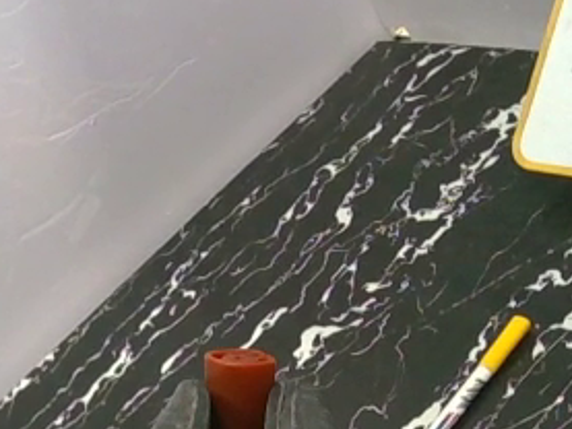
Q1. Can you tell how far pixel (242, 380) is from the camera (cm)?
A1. Pixel (242, 380) lies at roughly 13.5 cm from the camera.

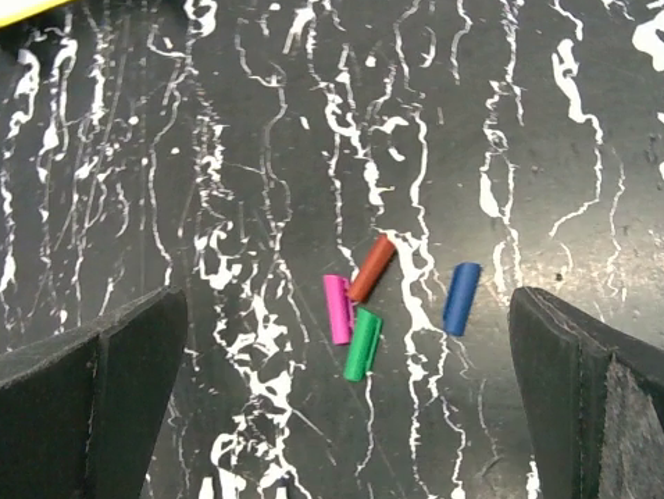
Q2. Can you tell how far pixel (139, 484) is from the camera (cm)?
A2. Pixel (139, 484) lies at roughly 12.3 cm from the camera.

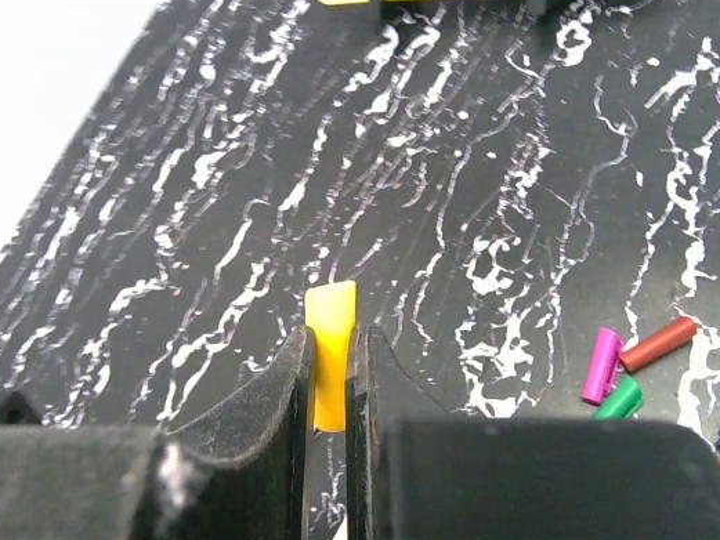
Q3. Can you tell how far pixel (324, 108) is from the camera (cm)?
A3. Pixel (324, 108) lies at roughly 49.8 cm from the camera.

